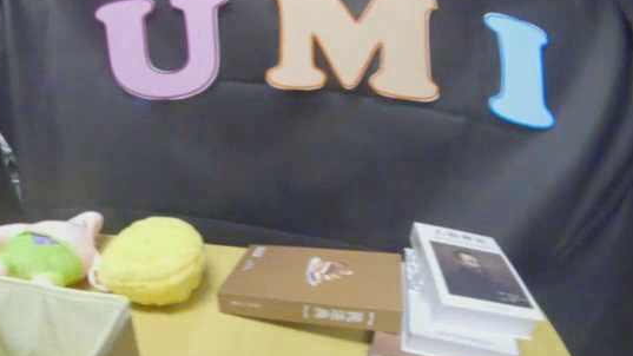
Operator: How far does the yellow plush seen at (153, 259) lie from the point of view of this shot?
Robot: About 0.500 m
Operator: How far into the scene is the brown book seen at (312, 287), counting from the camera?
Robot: About 0.539 m
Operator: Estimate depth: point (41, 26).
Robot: About 0.757 m
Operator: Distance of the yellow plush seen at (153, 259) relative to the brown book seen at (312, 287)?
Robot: About 0.236 m
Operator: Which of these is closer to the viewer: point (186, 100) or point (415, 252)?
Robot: Point (415, 252)
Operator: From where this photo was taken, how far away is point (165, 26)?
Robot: About 0.788 m
